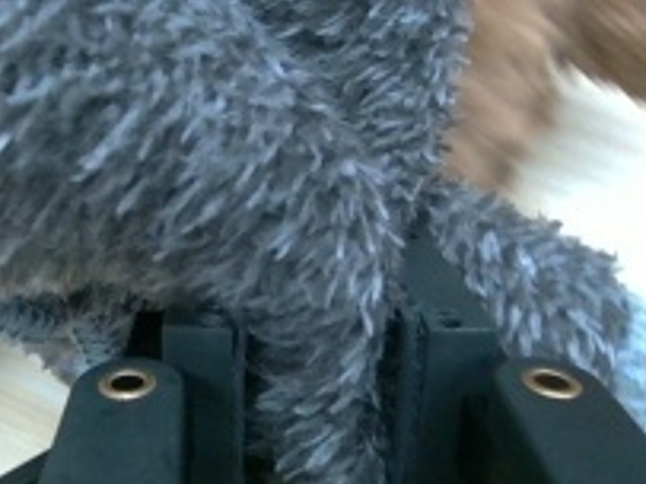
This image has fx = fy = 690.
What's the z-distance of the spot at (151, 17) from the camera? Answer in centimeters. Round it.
6 cm
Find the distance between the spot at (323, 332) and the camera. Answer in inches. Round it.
3 in
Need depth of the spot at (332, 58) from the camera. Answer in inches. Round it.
3 in
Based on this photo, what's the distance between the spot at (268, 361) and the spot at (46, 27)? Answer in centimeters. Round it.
4 cm
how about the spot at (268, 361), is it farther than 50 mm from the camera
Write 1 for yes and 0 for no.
1
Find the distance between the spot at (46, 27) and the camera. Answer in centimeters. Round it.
6 cm
